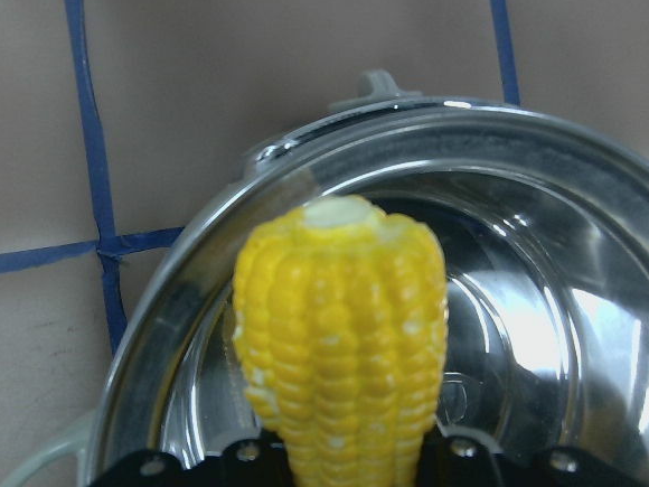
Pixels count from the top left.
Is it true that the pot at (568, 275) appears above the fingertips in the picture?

Yes.

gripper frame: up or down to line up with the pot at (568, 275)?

To aim directly at the pot at (568, 275), the end effector must shift, in its own frame, up.

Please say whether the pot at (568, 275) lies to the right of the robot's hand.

Yes.

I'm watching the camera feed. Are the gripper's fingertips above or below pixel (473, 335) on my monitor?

The gripper's fingertips appear below pixel (473, 335) in the shot.

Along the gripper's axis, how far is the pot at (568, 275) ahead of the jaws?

The remaining forward travel before the fingers are even with the pot at (568, 275) is 8.0 cm.

